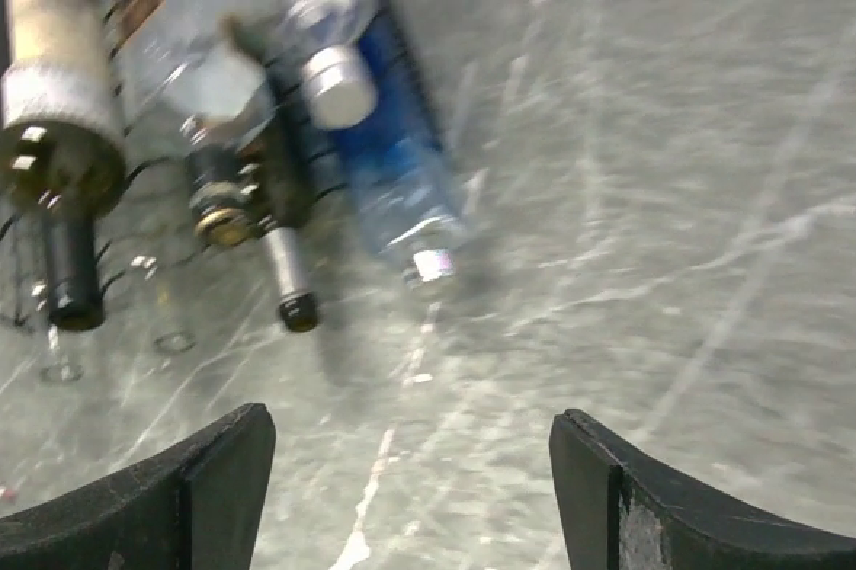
How much is the width of the dark bottle @ (x=71, y=262) (centimetres)?
~2.7 cm
I'd like the distance from the camera to the dark bottle @ (x=71, y=262). (Unit: centimetres)
~34.8 cm
